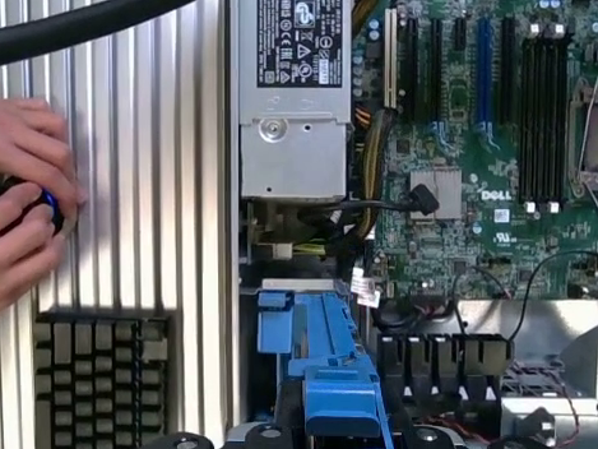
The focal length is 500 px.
Along the camera's viewing axis, the keyboard at 102,382 is 17.3 inches out.
The extra depth of the surface at 157,64 over the surface at 355,260 is 3.1 inches.
The 3D distance between the surface at 157,64 and the keyboard at 102,382 comes to 11.7 inches.
From the viewpoint of this photo, the surface at 296,148 is 12.0 inches away.
The camera is separated from the surface at 166,32 by 18.8 inches.
The surface at 194,411 is at a depth of 18.3 inches.
